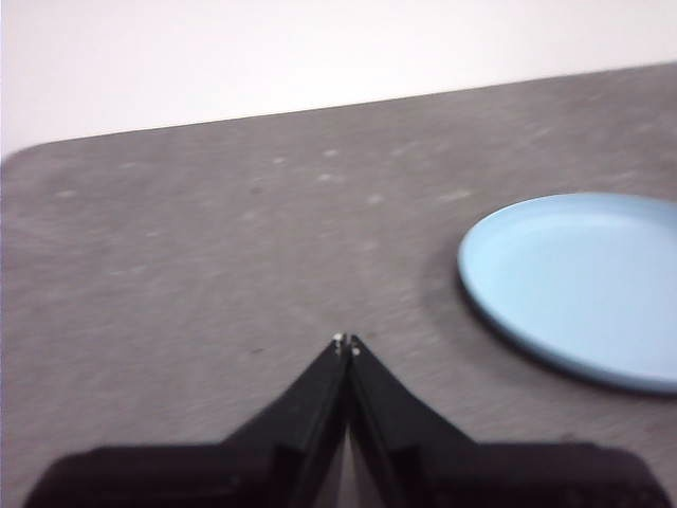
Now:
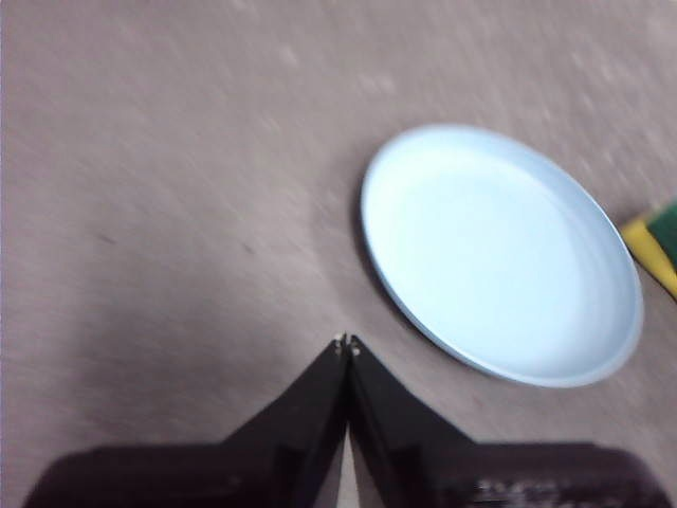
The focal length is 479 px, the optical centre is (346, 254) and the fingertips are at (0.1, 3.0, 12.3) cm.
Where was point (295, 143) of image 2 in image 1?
[393, 252]
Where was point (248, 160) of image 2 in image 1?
[356, 273]
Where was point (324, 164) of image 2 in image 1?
[422, 261]
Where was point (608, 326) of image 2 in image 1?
out of view
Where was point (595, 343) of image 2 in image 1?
out of view
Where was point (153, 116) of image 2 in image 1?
[278, 262]
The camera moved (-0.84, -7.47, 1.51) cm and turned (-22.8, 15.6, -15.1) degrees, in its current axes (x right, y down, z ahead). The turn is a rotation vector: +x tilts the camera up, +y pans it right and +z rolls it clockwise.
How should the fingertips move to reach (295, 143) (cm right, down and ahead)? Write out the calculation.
Match in image 1: (393, 252)
Lens distortion: small
Without the rotation = (393, 252) rotated by (22.8, -15.6, 15.1) degrees = (286, 46)
Disparity in y = 46 - 143 = -97 px
Pixels from centre = 46 - 254 = -208 px
Depth = (focal length * move down - pixels from centre * move ahead) / disparity = (479 * (-7.47) - (-208) * 1.51) / (-97) = (-3578.13 - (-314.08)) / (-97) = -3264.05 / (-97) = 33.6 cm
Right of the camera = (x - centre x) * depth / focal length = (295 - 346) * 33.6 / 479 = -3.6 cm
Down from the camera = (y - centre y) * depth / focal length = (143 - 254) * 33.6 / 479 = -7.8 cm
From the fingertips = (right, down, depth) - fingertips = (-3.6, -7.8, 33.6) - (0.1, 3.0, 12.3) = (-3.7, -10.8, 21.3) cm
Would closing now pinch that exact spot? no
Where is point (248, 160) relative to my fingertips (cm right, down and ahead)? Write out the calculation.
Match in image 1: (356, 273)
Lens distortion: small
Without the rotation = (356, 273) rotated by (22.8, -15.6, 15.1) degrees = (240, 57)
Disparity in y = 57 - 160 = -103 px
Pixels from centre = 57 - 254 = -197 px
Depth = (focal length * move down - pixels from centre * move ahead) / disparity = (479 * (-7.47) - (-197) * 1.51) / (-103) = (-3578.13 - (-297.47)) / (-103) = -3280.66 / (-103) = 31.9 cm
Right of the camera = (x - centre x) * depth / focal length = (248 - 346) * 31.9 / 479 = -6.5 cm
Down from the camera = (y - centre y) * depth / focal length = (160 - 254) * 31.9 / 479 = -6.3 cm
From the fingertips = (right, down, depth) - fingertips = (-6.5, -6.3, 31.9) - (0.1, 3.0, 12.3) = (-6.6, -9.3, 19.6) cm
Would closing now pinch that exact spot? no
